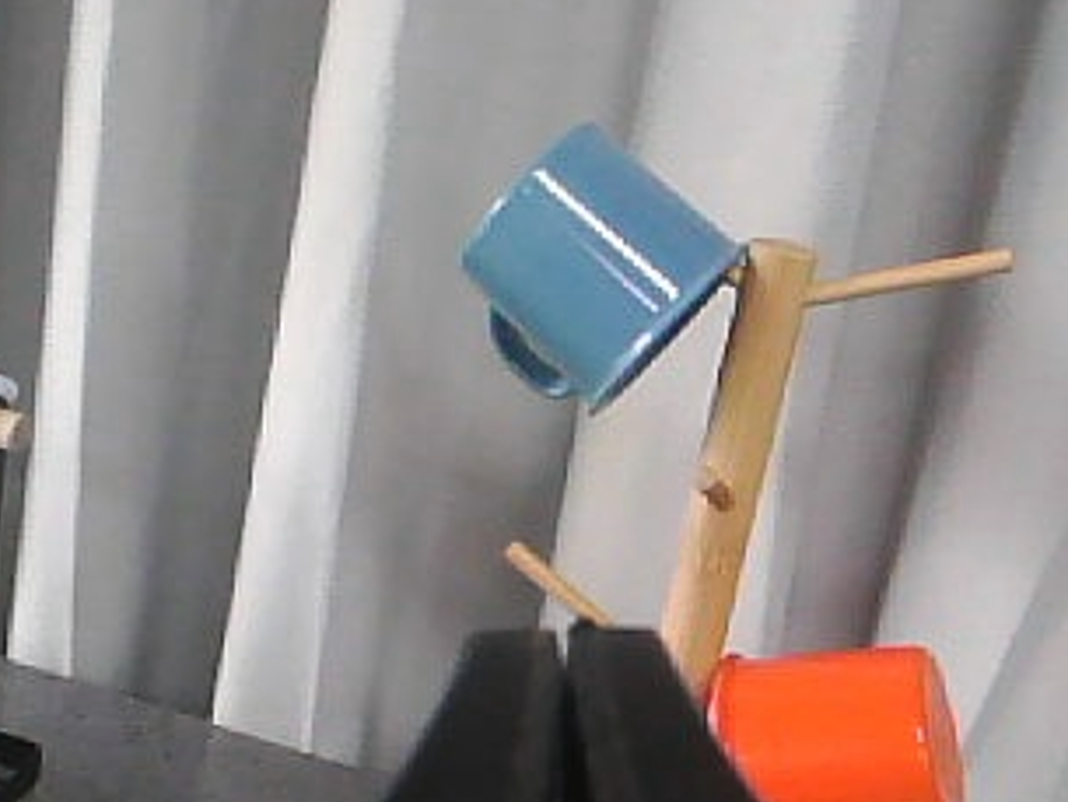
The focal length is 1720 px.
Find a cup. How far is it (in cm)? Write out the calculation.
Location: (593, 264)
Edge pixels: (497, 200), (667, 341)
Span in the image = √((667 - 497)² + (341 - 200)²) = 221 px
True span ≈ 7.1 cm
Distance from the camera = focal length · true span / span in the image = 1720 · 7.1 / 221 = 55.3 cm
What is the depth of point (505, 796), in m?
0.089
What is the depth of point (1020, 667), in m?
0.650
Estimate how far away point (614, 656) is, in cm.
10.7
